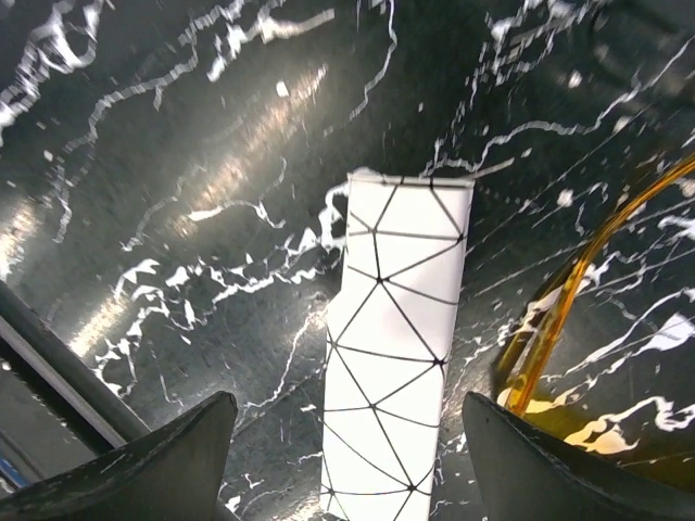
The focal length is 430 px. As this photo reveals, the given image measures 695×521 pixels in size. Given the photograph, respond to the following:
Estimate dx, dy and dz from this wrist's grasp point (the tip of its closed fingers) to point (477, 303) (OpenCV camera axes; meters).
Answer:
(0.065, 0.000, 0.067)

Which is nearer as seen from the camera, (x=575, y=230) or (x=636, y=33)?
(x=636, y=33)

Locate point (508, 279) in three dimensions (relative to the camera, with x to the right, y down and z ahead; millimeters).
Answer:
(77, 7, 208)

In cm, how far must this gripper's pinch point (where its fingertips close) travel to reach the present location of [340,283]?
7.5

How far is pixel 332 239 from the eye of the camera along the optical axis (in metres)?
0.214

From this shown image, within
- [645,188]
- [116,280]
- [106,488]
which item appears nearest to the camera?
[106,488]

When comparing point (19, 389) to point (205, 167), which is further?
point (19, 389)

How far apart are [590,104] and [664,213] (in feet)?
0.195

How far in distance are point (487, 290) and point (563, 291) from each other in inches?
1.41

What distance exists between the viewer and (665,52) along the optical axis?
163 millimetres

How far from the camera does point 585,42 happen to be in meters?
0.165

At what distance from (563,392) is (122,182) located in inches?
8.84

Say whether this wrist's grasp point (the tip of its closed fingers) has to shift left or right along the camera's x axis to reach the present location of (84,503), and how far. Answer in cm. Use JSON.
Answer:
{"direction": "left", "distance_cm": 3.9}

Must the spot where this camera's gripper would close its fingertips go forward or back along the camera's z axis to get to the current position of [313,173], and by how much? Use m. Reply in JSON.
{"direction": "forward", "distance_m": 0.054}

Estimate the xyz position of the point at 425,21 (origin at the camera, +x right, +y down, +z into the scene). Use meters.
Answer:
(0.030, -0.099, 0.172)

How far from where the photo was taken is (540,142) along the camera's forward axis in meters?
0.182

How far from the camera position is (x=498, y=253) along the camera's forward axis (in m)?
0.204

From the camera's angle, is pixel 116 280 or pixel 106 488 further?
pixel 116 280

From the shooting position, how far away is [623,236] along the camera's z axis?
0.192 meters

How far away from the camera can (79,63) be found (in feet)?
0.659

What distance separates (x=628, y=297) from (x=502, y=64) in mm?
125

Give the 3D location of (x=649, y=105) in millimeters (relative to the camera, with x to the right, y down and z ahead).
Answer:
(121, -65, 170)

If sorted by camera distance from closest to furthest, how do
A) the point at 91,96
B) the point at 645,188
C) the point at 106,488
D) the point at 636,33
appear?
the point at 106,488 → the point at 636,33 → the point at 645,188 → the point at 91,96

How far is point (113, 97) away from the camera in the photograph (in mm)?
205

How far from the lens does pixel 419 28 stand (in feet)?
0.567

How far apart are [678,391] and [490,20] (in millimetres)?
204

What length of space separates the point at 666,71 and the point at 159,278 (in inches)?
10.20
